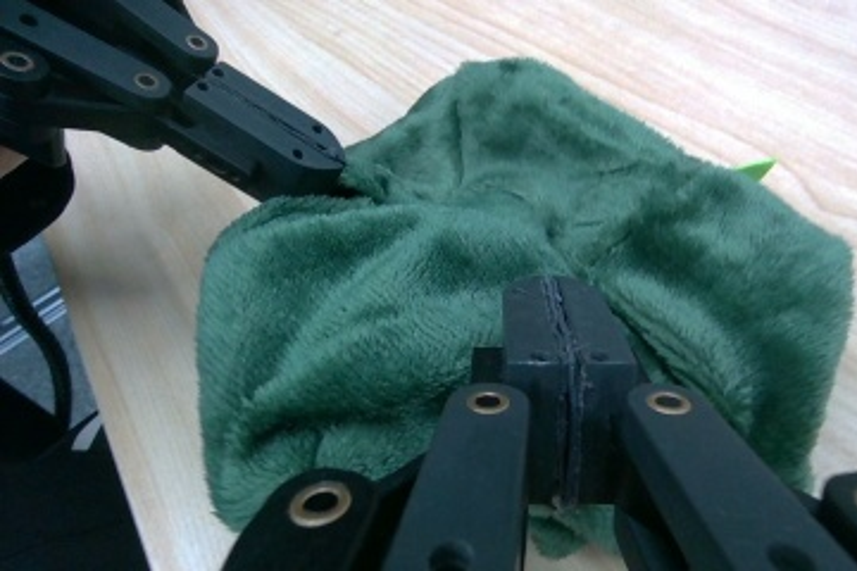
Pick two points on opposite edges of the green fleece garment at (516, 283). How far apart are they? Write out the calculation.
True size: about 13.0 cm
Endpoints: (200, 306), (850, 259)
Size in the image = sqrt((850 - 200)^2 + (306 - 259)^2) = 652 px
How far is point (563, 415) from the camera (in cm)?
7.8
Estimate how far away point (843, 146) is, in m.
0.204
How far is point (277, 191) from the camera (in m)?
0.135
